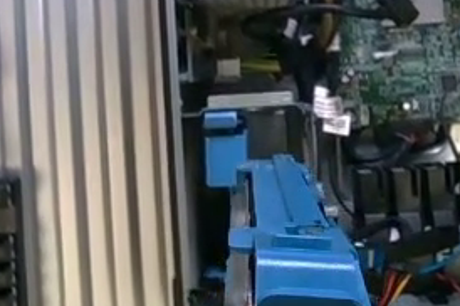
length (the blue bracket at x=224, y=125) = 1.6 in
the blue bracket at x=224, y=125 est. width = 0.8 in
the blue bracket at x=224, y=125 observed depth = 13.5 in
